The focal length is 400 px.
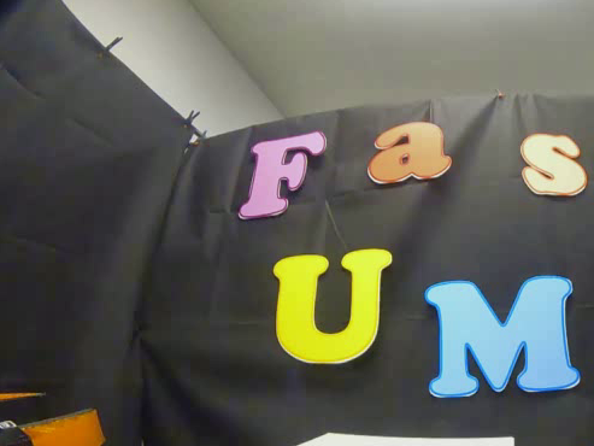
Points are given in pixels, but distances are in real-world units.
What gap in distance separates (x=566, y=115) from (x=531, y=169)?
0.933 ft

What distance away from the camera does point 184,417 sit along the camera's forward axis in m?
0.99

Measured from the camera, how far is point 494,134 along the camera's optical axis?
0.99m

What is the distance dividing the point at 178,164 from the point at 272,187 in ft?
1.72

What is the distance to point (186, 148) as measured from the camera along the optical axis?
1.54 metres

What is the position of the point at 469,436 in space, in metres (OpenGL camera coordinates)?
(0.338, -0.524, -0.647)

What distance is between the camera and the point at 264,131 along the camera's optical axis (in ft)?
4.57

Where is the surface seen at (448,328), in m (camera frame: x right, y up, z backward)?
(0.336, -0.270, -0.785)

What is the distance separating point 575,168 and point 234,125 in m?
2.06

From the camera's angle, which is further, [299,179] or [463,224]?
[299,179]

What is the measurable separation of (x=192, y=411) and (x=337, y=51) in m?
2.42

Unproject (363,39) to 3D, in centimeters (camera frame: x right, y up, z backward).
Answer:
(27.9, 136.6, -227.5)

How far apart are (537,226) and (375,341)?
51.7 centimetres

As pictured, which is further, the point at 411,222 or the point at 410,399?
the point at 411,222

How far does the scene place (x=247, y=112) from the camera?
2.62m

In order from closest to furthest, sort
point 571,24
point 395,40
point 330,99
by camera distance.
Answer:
point 571,24, point 395,40, point 330,99

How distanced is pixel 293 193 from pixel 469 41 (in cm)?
175.9

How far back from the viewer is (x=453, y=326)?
783 mm

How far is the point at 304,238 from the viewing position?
1078 millimetres

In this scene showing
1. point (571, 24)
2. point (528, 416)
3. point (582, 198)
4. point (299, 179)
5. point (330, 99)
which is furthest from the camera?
point (330, 99)

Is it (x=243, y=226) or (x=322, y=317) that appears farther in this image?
(x=243, y=226)

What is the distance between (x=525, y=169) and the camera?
891 millimetres

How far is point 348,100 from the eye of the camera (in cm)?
282.0
